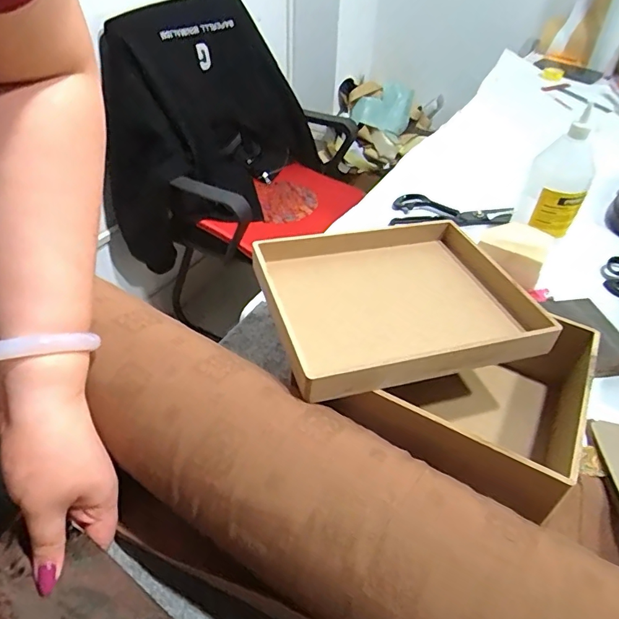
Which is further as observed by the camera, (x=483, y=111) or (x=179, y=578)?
(x=483, y=111)

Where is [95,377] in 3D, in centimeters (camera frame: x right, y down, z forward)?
(-16.5, 5.3, 36.4)

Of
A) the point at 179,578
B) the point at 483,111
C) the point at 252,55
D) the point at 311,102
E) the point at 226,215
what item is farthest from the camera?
the point at 311,102

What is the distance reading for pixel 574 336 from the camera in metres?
0.45

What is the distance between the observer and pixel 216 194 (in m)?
1.04

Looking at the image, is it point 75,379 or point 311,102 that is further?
point 311,102

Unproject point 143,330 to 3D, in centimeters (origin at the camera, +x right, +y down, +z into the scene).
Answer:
(-13.8, 1.7, 39.2)

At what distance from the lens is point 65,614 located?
1.044ft

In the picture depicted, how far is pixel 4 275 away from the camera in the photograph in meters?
0.31

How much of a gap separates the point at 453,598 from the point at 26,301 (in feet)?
1.03

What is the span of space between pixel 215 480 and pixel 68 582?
0.13 metres

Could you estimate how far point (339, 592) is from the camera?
0.884 ft

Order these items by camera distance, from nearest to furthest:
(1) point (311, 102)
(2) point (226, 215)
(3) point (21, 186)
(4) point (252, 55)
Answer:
(3) point (21, 186) → (2) point (226, 215) → (4) point (252, 55) → (1) point (311, 102)

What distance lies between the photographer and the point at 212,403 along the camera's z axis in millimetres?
340

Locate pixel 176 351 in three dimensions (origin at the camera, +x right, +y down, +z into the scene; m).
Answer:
(-0.105, 0.033, 0.372)

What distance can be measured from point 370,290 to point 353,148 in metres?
1.21

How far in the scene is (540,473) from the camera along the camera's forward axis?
31.8 cm

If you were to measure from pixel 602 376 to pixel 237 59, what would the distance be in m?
1.23

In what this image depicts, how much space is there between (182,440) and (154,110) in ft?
3.23

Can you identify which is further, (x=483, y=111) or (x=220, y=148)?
(x=220, y=148)

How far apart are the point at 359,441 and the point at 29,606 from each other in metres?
0.25

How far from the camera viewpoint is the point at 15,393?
0.31 m

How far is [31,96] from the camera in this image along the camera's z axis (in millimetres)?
306
